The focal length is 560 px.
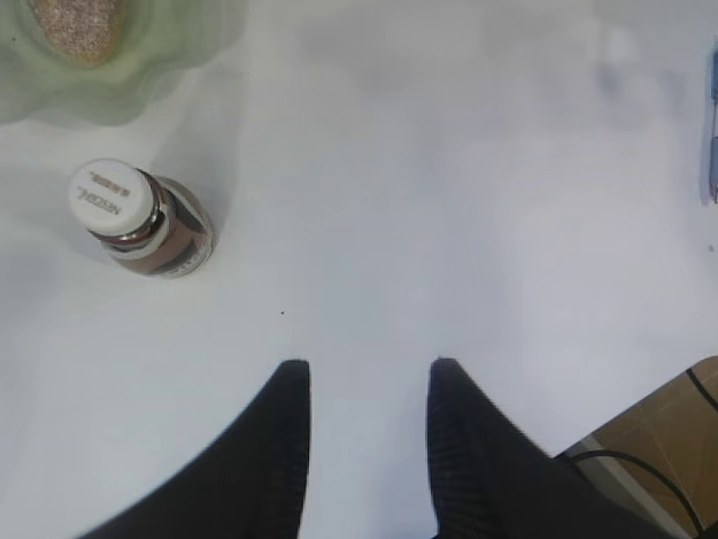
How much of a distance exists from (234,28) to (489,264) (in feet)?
0.859

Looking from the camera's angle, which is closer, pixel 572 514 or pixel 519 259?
pixel 572 514

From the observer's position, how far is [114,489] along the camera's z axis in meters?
0.385

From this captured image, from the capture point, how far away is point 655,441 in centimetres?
116.1

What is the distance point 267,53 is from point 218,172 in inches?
3.86

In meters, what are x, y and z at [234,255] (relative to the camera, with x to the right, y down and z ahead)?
(-0.089, -0.010, 0.407)

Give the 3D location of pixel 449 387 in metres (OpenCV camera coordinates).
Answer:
(0.016, 0.021, 0.103)

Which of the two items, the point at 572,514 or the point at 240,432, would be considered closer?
the point at 572,514

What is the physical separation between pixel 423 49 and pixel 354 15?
5.9cm

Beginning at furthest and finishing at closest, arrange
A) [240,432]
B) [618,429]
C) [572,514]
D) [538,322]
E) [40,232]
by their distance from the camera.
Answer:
[618,429]
[538,322]
[40,232]
[240,432]
[572,514]

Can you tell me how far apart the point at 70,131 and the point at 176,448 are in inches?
9.14

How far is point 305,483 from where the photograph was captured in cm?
11.2

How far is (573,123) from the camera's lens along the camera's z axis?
0.452m

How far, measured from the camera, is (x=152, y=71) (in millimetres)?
394

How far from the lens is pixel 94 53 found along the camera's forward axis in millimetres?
370

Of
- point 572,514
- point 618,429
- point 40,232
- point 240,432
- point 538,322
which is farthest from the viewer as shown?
point 618,429

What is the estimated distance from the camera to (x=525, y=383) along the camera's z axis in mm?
432

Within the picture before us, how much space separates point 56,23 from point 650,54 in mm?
446

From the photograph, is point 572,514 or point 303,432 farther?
point 303,432

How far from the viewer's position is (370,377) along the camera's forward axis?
0.415m

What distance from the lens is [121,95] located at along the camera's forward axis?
395 mm

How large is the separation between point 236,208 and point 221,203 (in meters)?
0.011

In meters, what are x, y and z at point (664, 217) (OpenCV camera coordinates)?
(0.247, -0.042, 0.458)
